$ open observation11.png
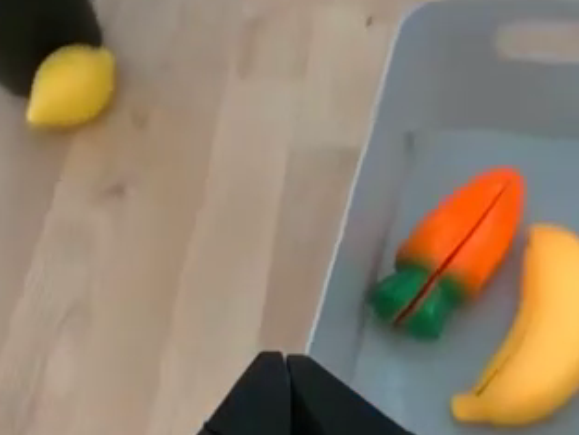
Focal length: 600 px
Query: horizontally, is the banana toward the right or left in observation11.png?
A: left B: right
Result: B: right
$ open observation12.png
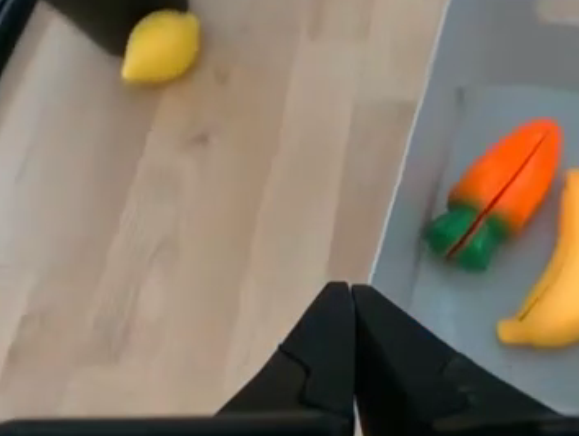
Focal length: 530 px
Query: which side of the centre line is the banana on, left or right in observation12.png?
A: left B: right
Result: B: right
